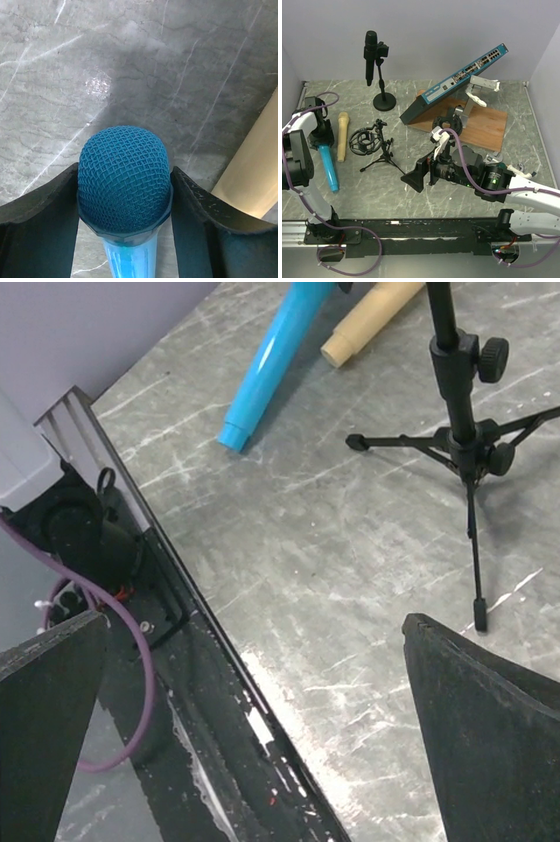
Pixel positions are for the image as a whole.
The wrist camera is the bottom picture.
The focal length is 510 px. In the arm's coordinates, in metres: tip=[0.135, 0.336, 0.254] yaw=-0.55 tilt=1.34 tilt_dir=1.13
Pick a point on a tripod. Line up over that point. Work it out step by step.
Tripod: pixel (468, 434)
Where the gripper would land: (415, 723)
Error right in the image ≈ 0.068 m
Error up in the image ≈ 0.158 m
Image right, in the arm's axes = (cos(yaw), sin(yaw)) = (cos(-0.55), sin(-0.55)) = (0.853, -0.523)
Image up, in the arm's axes = (-sin(yaw), cos(yaw)) = (0.523, 0.853)
Move = error right × image right + error up × image up = 0.068 × (0.853, -0.523) + 0.158 × (0.523, 0.853) = (0.141, 0.099) m
Goal = tip + move = (0.135, 0.336) + (0.141, 0.099) = (0.276, 0.435) m
Length of the move = √(0.141² + 0.099²) = 0.172 m
Lined up before moving (within 0.02 m)? 0.172 ≥ 0.02, so no
